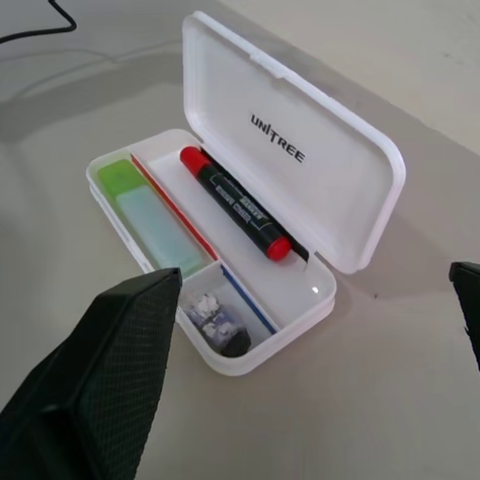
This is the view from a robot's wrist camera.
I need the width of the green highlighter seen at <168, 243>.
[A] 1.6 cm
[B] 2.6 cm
B
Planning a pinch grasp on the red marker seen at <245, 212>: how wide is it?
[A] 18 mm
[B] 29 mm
A
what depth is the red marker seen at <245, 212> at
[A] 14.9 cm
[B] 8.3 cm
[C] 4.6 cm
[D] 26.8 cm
D
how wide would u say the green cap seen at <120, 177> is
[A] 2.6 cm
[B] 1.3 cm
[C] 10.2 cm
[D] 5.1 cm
A
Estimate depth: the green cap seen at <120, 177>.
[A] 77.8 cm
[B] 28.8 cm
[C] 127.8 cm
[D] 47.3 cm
B
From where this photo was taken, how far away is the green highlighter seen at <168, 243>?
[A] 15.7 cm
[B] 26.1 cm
B
